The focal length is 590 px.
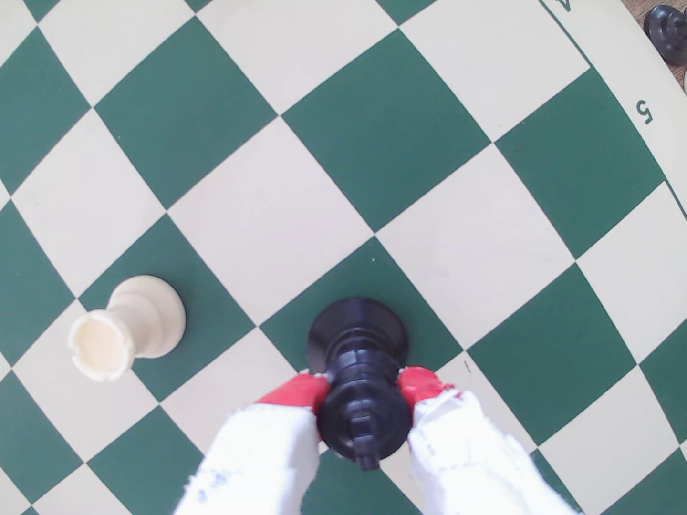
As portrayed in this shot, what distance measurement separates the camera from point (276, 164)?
0.468 feet

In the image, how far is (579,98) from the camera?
13.8cm

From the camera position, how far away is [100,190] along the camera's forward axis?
0.475ft

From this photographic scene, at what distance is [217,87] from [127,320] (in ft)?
0.203

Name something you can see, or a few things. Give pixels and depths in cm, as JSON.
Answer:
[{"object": "cream plastic rook", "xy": [132, 327], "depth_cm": 12.4}]

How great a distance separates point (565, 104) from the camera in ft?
0.453

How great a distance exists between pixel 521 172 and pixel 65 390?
14.1 centimetres

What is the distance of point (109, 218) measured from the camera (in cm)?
14.6

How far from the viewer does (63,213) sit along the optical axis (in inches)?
5.75

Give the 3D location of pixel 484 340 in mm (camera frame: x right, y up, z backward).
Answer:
(36, -21, -147)

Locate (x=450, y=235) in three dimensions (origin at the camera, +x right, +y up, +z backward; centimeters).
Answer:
(2.6, 0.6, -14.3)

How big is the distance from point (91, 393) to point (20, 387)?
0.092 feet

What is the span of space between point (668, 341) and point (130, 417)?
0.513ft

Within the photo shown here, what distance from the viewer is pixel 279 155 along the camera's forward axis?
0.467 ft

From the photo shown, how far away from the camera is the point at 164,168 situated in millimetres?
144
